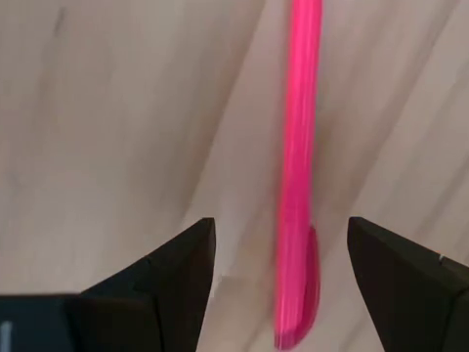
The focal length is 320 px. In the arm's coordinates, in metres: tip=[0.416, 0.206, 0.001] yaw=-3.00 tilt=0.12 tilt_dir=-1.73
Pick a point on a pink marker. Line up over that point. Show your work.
Pink marker: pixel (297, 292)
Going straight down, the gripper lands at: (284, 231)
Gap right in the image ≈ 0.006 m
Gap up in the image ≈ -0.024 m
Image right, in the arm's axes = (cos(yaw), sin(yaw)) = (cos(-3.00), sin(-3.00)) = (-0.990, -0.141)
Image up, in the arm's axes = (-sin(yaw), cos(yaw)) = (0.141, -0.990)
Move = gap right × image right + gap up × image up = 0.006 × (-0.990, -0.141) + (-0.024) × (0.141, -0.990) = (-0.009, 0.023) m
Goal = tip + move = (0.416, 0.206) + (-0.009, 0.023) = (0.407, 0.229) m
Distance to move = √((-0.009)² + 0.023²) = 0.025 m
Lined up before the move (within 0.02 m)? 0.025 ≥ 0.02, so no
